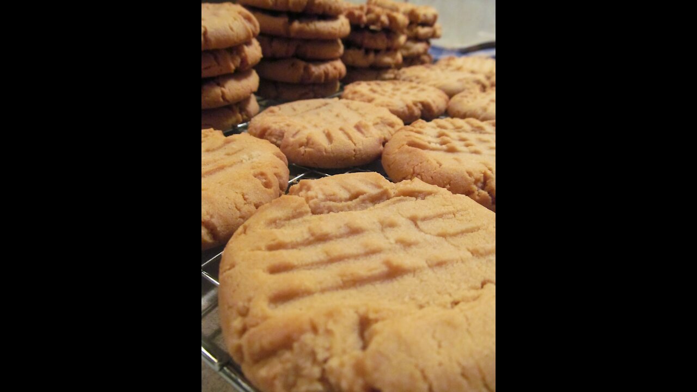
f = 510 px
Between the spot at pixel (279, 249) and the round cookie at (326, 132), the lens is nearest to the spot at pixel (279, 249).
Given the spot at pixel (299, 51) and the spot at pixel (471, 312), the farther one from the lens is the spot at pixel (299, 51).
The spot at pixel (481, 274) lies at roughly 134mm from the camera.
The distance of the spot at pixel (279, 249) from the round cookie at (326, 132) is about 95mm.
